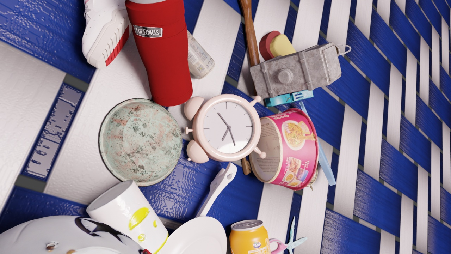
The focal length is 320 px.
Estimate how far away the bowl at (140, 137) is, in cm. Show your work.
Opposite edges: (140, 98), (140, 186)
Actual size ≈ 15.2 cm
Apparent size = 186 - 98 = 88 px
Depth = focal length × actual size / apparent size = 320 × 15.2 / 88 = 55.3 cm
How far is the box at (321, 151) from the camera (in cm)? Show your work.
Opposite edges: (299, 102), (334, 185)
Actual size ≈ 23.1 cm
Apparent size = √((334 - 299)² + (185 - 102)²) = 90 px
Depth = focal length × actual size / apparent size = 320 × 23.1 / 90 = 82.1 cm
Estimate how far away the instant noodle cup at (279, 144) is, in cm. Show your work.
Opposite edges: (291, 108), (291, 189)
Actual size ≈ 17.3 cm
Apparent size = 189 - 108 = 81 px
Depth = focal length × actual size / apparent size = 320 × 17.3 / 81 = 68.3 cm
